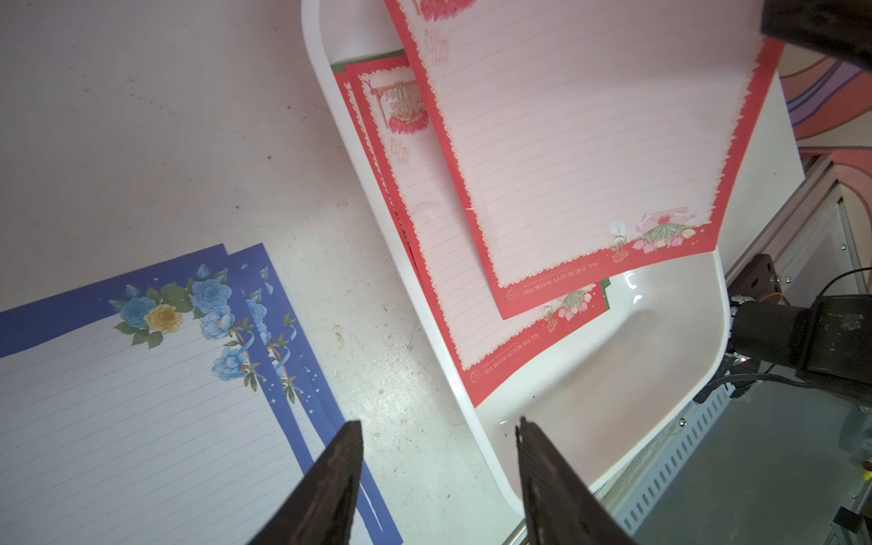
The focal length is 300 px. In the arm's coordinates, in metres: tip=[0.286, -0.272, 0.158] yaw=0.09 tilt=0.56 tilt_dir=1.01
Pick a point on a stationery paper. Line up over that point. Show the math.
Stationery paper: at (595, 105)
Where the gripper would land: (370, 333)
Error right in the image ~ 0.121 m
Error up in the image ~ 0.139 m
Image right, in the arm's axes = (cos(yaw), sin(yaw)) = (cos(0.09), sin(0.09)) = (0.996, 0.090)
Image up, in the arm's axes = (-sin(yaw), cos(yaw)) = (-0.090, 0.996)
Move = error right * image right + error up * image up = 0.121 * (0.996, 0.090) + 0.139 * (-0.090, 0.996) = (0.108, 0.149) m
Target = tip + move = (0.286, -0.272) + (0.108, 0.149) = (0.394, -0.123) m
Length of the move = sqrt(0.108**2 + 0.149**2) = 0.184 m
Lined up to begin with (within 0.02 m)? 0.184 >= 0.02, so no
